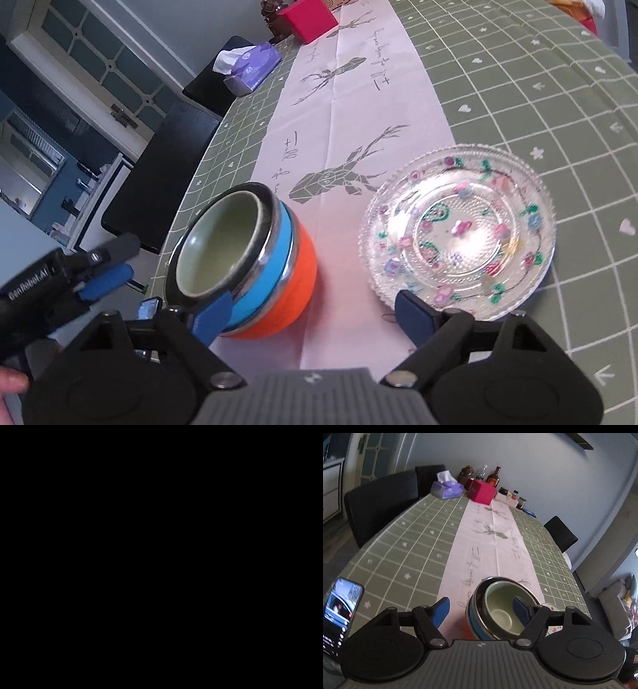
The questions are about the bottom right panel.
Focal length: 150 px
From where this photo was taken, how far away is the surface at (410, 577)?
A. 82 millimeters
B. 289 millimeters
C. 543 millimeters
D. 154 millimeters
B. 289 millimeters
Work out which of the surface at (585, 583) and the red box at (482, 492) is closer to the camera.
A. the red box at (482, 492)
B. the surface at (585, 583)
A. the red box at (482, 492)
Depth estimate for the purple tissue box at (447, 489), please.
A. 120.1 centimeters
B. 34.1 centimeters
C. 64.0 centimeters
C. 64.0 centimeters
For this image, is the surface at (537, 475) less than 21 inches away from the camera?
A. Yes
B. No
B. No
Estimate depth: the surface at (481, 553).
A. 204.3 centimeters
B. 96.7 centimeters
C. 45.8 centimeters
C. 45.8 centimeters
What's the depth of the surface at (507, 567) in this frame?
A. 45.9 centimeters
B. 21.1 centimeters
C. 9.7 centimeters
A. 45.9 centimeters
